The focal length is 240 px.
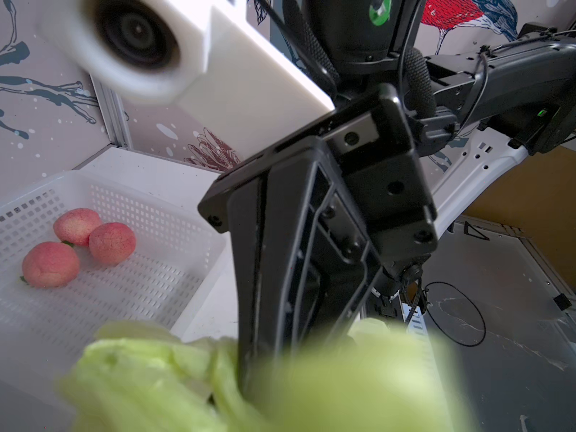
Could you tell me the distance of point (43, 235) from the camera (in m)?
0.43

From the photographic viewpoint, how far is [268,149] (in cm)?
11.1

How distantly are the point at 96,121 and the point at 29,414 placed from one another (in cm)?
65.6

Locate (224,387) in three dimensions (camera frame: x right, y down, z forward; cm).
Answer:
(-1.8, 4.5, 6.9)

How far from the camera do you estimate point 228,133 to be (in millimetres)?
111

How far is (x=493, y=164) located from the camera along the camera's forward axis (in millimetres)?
327

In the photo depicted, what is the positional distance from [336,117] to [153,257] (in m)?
0.48

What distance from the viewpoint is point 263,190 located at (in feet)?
0.31

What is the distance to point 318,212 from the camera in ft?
0.28

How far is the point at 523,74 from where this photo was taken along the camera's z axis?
20.4 centimetres

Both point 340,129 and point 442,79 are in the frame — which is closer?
point 340,129

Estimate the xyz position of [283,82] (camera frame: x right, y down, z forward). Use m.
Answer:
(-0.002, -0.049, 0.093)

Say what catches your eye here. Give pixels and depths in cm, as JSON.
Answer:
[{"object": "blurred bag", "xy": [342, 381], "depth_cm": 6.5}, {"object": "white basket", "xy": [155, 222], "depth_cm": 45.2}]

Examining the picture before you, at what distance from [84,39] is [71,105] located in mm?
768

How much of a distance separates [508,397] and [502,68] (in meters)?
0.50

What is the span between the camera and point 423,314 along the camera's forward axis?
0.49m

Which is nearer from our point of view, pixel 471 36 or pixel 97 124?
pixel 471 36

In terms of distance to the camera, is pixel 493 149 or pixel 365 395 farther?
pixel 493 149
